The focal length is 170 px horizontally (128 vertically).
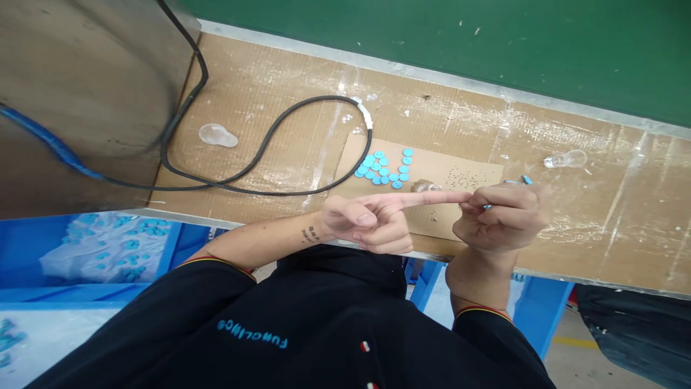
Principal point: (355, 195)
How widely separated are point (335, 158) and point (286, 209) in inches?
5.61

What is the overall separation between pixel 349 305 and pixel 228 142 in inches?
14.03

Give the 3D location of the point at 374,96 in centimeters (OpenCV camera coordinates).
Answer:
(3.2, -22.3, 28.7)

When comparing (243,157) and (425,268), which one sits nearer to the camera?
(243,157)

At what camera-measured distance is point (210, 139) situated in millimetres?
250

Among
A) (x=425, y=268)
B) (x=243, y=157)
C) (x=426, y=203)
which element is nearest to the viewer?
(x=426, y=203)

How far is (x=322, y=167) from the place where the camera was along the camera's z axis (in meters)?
0.290

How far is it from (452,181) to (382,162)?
0.435 feet

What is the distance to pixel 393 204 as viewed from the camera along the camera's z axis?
0.164 metres

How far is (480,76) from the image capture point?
0.986 ft

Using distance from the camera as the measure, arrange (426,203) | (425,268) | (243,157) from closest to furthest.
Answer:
(426,203), (243,157), (425,268)

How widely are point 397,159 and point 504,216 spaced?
0.653ft

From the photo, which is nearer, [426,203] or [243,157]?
[426,203]

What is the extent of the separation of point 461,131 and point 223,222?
0.464 m

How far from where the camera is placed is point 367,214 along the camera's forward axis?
0.444 feet

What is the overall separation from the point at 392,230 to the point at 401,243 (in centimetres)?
1.9

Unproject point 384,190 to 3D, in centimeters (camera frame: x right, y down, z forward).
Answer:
(5.0, -1.2, 29.2)

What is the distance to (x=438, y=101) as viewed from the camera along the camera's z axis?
0.961 ft

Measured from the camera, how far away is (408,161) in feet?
0.950

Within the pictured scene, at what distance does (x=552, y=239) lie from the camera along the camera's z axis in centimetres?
32.1

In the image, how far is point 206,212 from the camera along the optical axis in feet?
0.935

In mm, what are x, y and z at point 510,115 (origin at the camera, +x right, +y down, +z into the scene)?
(278, -190, 303)
